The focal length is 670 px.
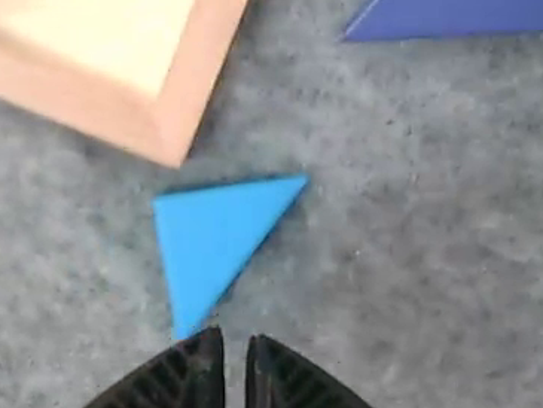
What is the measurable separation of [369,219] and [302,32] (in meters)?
0.046

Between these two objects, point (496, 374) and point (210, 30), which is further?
point (496, 374)

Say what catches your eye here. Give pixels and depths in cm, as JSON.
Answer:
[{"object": "small light-blue triangle", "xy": [217, 236], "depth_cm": 15.4}]

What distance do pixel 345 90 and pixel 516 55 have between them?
3.9cm

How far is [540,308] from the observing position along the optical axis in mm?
170

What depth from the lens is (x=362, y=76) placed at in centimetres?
15.3

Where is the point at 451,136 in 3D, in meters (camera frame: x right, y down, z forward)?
(0.042, -0.016, 0.158)

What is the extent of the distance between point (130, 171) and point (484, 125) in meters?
0.082

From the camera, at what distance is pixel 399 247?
0.536 feet

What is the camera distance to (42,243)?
0.155 meters

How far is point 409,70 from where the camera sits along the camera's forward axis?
6.06 inches

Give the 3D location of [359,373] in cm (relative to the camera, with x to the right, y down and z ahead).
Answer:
(2.2, 4.3, 17.0)

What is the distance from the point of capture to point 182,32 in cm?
14.1

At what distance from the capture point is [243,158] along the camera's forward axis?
0.508 ft

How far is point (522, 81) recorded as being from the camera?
6.17 inches

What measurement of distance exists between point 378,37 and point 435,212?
0.044 m
